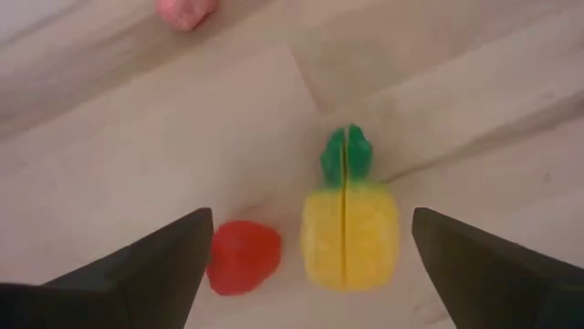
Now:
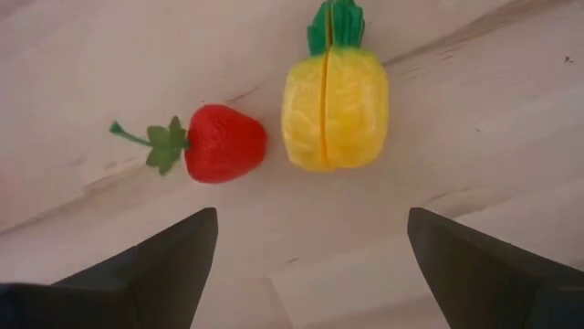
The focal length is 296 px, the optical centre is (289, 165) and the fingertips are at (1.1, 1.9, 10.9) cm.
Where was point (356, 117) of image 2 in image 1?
[374, 250]
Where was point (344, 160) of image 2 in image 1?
[362, 284]
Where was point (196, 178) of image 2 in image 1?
[219, 293]
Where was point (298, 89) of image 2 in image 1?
[319, 220]
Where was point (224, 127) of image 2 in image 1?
[246, 246]
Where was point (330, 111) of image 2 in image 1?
[350, 243]
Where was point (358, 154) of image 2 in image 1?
[375, 281]
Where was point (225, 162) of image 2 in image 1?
[247, 279]
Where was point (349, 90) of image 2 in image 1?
[366, 224]
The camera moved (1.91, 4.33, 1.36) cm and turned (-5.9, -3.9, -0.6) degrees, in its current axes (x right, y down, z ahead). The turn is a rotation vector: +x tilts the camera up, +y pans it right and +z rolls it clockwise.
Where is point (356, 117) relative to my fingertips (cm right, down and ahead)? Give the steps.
Same point in image 1: (374, 250)
Lens distortion: small
Corrected for the turn = (374, 250) rotated by (5.9, 3.9, 0.6) degrees = (393, 220)
Shift in y = 220 - 117 = 103 px
Pixels from centre = 220 - 165 = 55 px
Depth = (focal length × move down - pixels from centre × move ahead) / shift = (296 × 4.33 - 55 × 1.36) / 103 = (1281.68 - 74.8) / 103 = 1206.88 / 103 = 11.7 cm
Right of the camera = (x - centre x) × depth / focal length = (356 - 289) × 11.7 / 296 = 2.6 cm
Down from the camera = (y - centre y) × depth / focal length = (117 - 165) × 11.7 / 296 = -1.9 cm
Offset = (right, down, depth) - fingertips = (2.6, -1.9, 11.7) - (1.1, 1.9, 10.9) = (1.5, -3.8, 0.8) cm
Between the fingers? no
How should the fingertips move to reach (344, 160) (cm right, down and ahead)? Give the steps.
Same point in image 1: (362, 284)
Lens distortion: small
Corrected for the turn = (362, 284) rotated by (5.9, 3.9, 0.6) degrees = (380, 253)
Shift in y = 253 - 160 = 93 px
Pixels from centre = 253 - 165 = 88 px
Depth = (focal length × move down - pixels from centre × move ahead) / shift = (296 × 4.33 - 88 × 1.36) / 93 = (1281.68 - 119.68) / 93 = 1162 / 93 = 12.5 cm
Right of the camera = (x - centre x) × depth / focal length = (344 - 289) × 12.5 / 296 = 2.3 cm
Down from the camera = (y - centre y) × depth / focal length = (160 - 165) × 12.5 / 296 = -0.2 cm
Offset = (right, down, depth) - fingertips = (2.3, -0.2, 12.5) - (1.1, 1.9, 10.9) = (1.2, -2.1, 1.6) cm
Between the fingers? no
